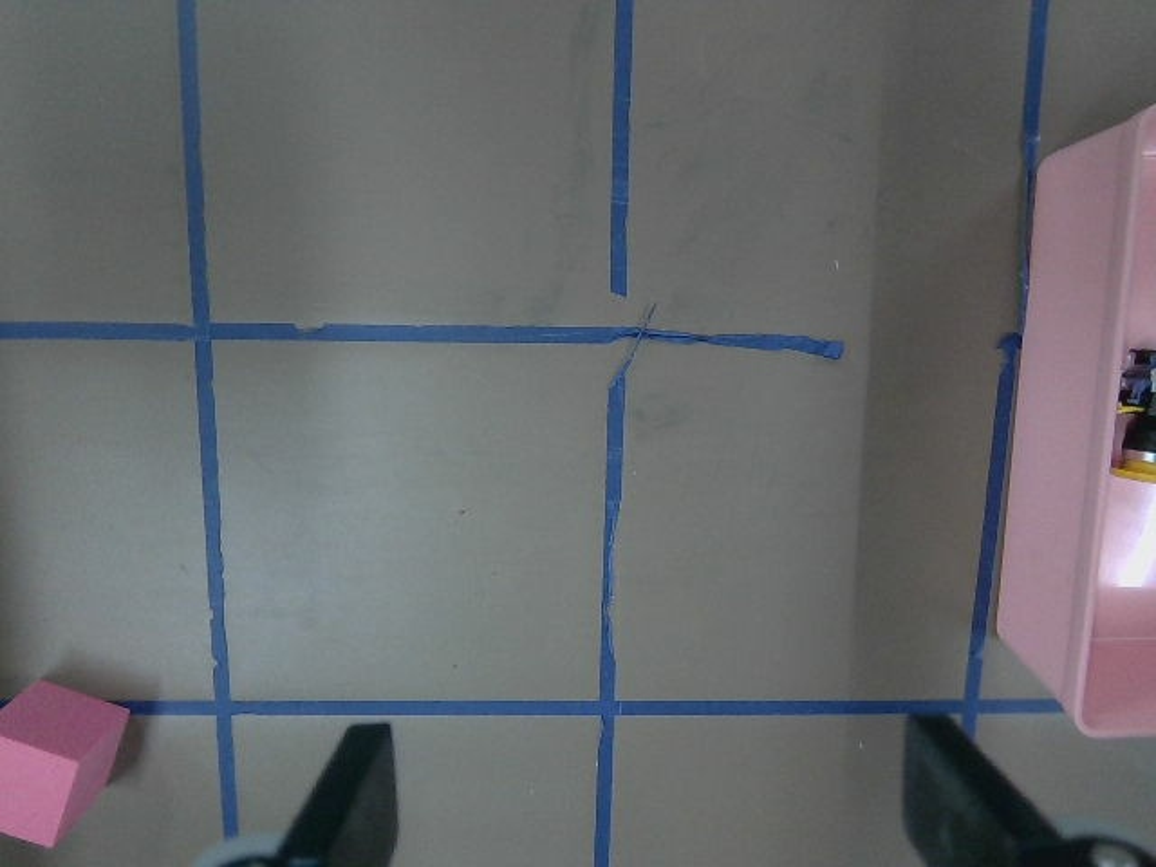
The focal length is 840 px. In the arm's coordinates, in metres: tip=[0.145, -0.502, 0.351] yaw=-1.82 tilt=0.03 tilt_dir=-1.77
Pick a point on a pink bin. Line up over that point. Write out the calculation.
Pink bin: pixel (1077, 578)
Going straight down, the gripper lands at: (586, 465)
Offset right in the picture: about 0.253 m
Offset up in the picture: about -0.055 m
Picture right, in the arm's axes = (cos(yaw), sin(yaw)) = (cos(-1.82), sin(-1.82)) = (-0.247, -0.969)
Picture up, in the arm's axes = (-sin(yaw), cos(yaw)) = (0.969, -0.247)
Move = offset right * picture right + offset up * picture up = 0.253 * (-0.247, -0.969) + (-0.055) * (0.969, -0.247) = (-0.116, -0.232) m
Goal = tip + move = (0.145, -0.502) + (-0.116, -0.232) = (0.029, -0.734) m
Distance to move = sqrt((-0.116)^2 + (-0.232)^2) = 0.259 m
Lined up before the move (within 0.02 m)? 0.259 >= 0.02, so no
